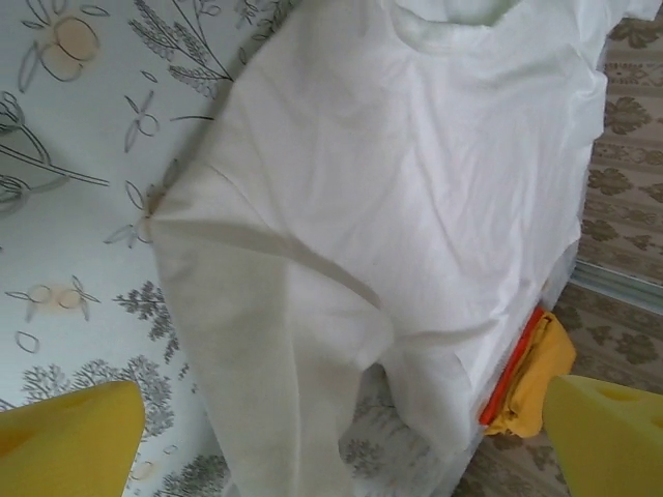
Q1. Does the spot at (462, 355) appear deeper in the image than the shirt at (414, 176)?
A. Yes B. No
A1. A

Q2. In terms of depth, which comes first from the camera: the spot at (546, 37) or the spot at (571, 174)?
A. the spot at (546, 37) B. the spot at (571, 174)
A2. A

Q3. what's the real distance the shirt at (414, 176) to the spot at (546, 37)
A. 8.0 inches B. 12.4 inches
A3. A

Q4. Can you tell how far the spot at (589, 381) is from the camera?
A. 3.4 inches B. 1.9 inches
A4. A

